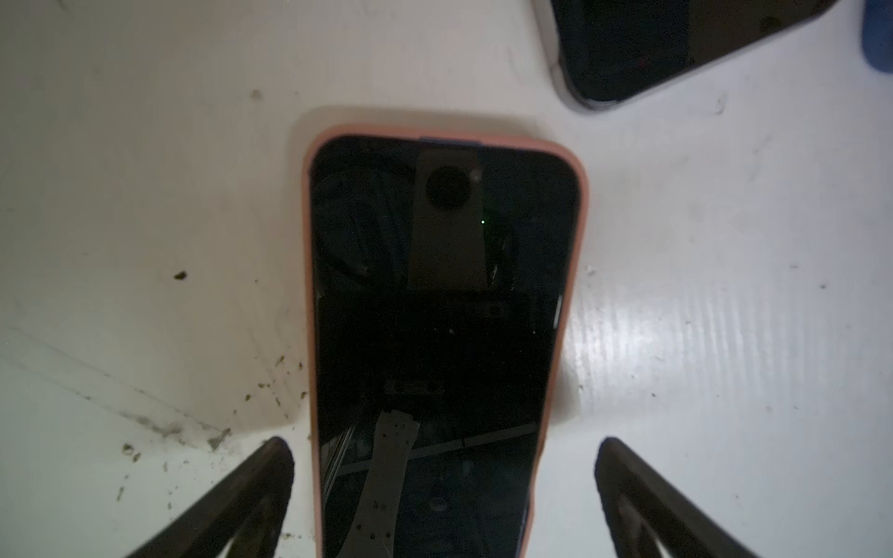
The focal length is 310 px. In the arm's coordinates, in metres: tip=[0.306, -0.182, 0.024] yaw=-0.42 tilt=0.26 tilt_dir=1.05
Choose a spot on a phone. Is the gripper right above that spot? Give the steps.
Phone: pixel (436, 315)
Spot straight below the gripper: (442, 444)
Gap right in the picture ≈ -0.002 m
Gap up in the picture ≈ 0.042 m
Picture right, in the arm's axes = (cos(yaw), sin(yaw)) = (cos(-0.42), sin(-0.42)) = (0.913, -0.408)
Picture up, in the arm's axes = (-sin(yaw), cos(yaw)) = (0.408, 0.913)
Move = gap right × picture right + gap up × picture up = -0.002 × (0.913, -0.408) + 0.042 × (0.408, 0.913) = (0.015, 0.039) m
Goal = tip + move = (0.306, -0.182) + (0.015, 0.039) = (0.321, -0.143) m
Length of the move = √(0.015² + 0.039²) = 0.042 m
Lined up (within 0.02 m)? 0.042 ≥ 0.02, so no
